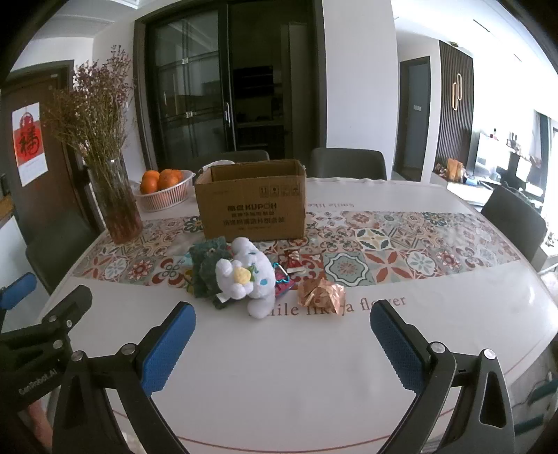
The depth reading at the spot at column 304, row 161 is 1822 millimetres.
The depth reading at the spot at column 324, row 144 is 1516 millimetres.
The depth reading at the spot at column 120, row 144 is 425 millimetres.
